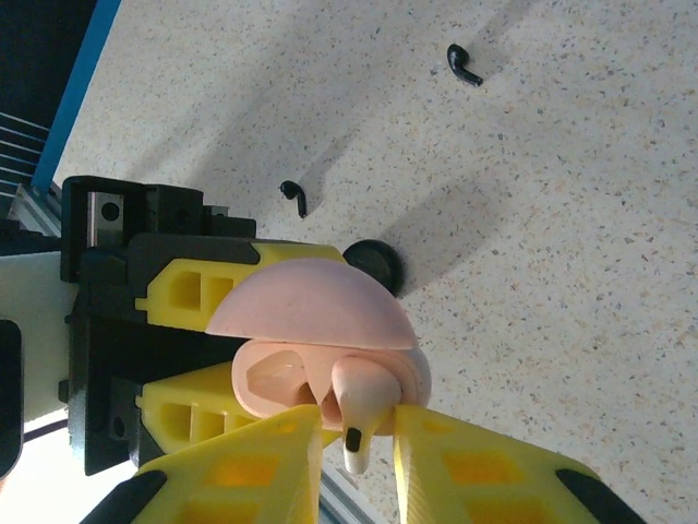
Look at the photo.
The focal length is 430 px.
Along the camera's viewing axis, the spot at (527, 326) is 25.2 cm out.
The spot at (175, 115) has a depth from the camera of 44.8 cm.
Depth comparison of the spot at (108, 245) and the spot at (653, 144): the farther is the spot at (653, 144).
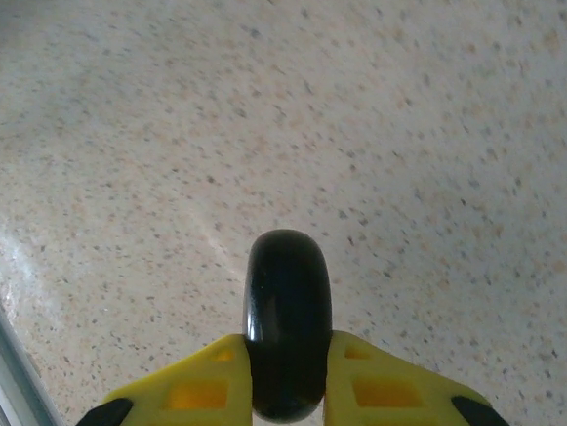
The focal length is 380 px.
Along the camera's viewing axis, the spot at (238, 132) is 18.9 cm out.
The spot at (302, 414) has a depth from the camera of 8.8 cm.
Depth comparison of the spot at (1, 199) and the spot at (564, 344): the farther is the spot at (1, 199).
